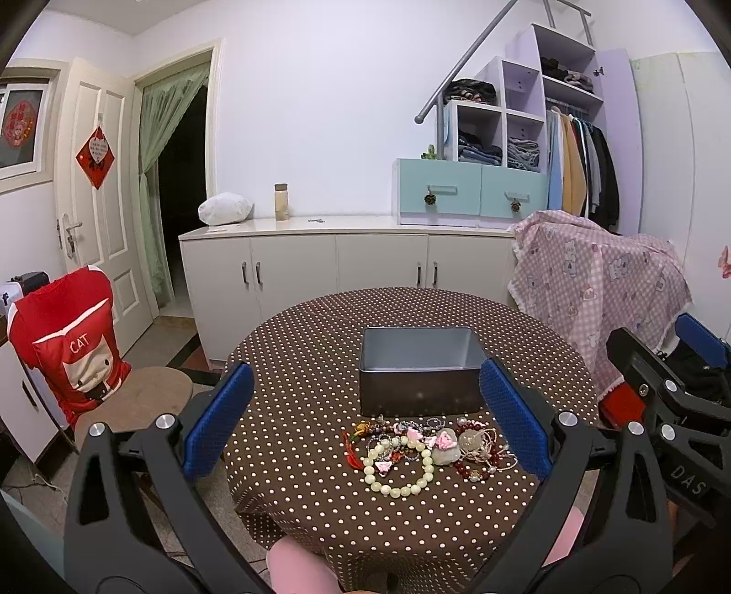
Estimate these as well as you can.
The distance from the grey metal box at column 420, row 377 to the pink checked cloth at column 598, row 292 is 78 cm.
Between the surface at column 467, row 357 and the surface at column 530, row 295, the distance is 94 cm.
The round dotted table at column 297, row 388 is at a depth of 33 cm.
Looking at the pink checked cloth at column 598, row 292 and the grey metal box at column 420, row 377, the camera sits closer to the grey metal box.
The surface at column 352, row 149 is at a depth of 140 cm.
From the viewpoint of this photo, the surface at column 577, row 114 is 109 cm away.
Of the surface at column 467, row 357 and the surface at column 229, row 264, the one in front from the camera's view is the surface at column 467, row 357.
